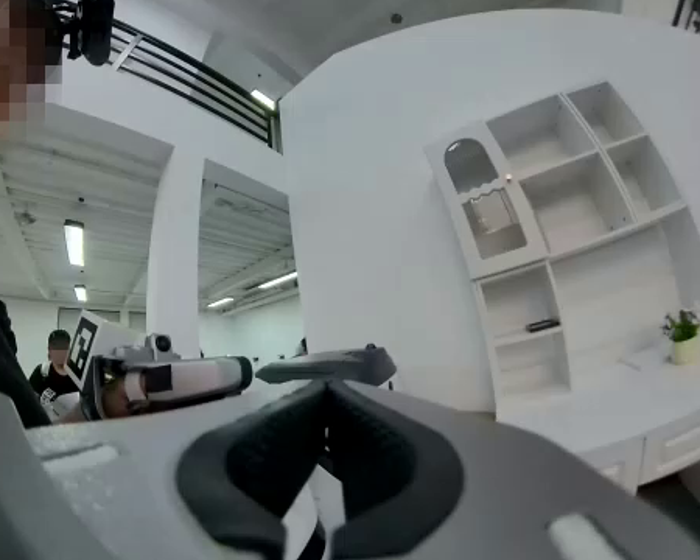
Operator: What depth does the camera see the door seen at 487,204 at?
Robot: About 85.0 cm from the camera.
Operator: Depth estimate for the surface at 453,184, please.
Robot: Around 92.5 cm.
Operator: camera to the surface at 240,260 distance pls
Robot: It's 352.7 cm away.
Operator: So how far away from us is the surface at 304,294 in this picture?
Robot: Depth: 168.6 cm.
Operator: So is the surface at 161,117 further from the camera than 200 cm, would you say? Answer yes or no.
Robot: No
